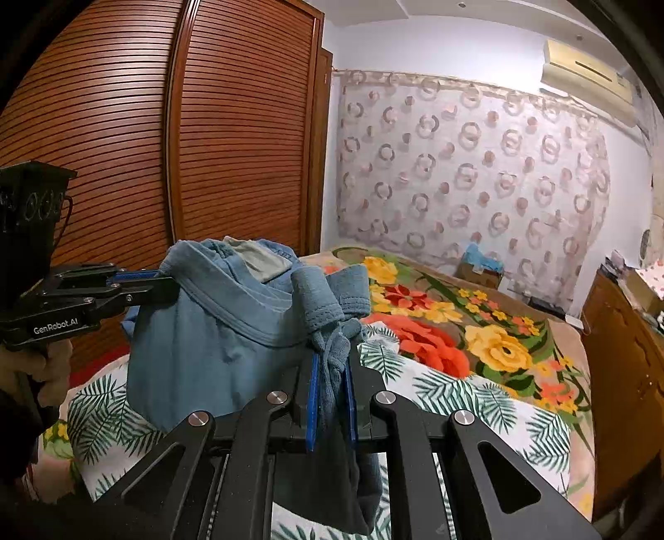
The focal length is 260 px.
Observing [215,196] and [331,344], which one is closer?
[331,344]

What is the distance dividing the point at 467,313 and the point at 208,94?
1.26 meters

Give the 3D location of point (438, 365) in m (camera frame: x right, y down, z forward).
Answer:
(0.322, 0.239, 0.706)

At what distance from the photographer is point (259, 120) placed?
0.83 m

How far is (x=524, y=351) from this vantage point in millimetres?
759

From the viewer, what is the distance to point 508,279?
5.102 feet

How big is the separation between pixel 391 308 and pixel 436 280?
37.7 centimetres

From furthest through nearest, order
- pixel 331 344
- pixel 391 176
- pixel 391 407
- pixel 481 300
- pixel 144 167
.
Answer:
1. pixel 391 176
2. pixel 481 300
3. pixel 144 167
4. pixel 331 344
5. pixel 391 407

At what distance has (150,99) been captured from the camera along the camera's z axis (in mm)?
460

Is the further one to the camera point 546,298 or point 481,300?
point 546,298

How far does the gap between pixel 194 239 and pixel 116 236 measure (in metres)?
0.28

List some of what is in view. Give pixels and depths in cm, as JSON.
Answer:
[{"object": "bed", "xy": [448, 398], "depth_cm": 32.2}]

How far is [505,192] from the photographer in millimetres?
1392

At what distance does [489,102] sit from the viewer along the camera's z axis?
118.8 cm

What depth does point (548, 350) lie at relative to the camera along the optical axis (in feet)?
2.46

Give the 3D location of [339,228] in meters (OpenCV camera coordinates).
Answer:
(0.077, -0.496, 2.244)

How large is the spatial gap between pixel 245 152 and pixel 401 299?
0.83 m

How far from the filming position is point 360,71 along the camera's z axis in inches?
61.66
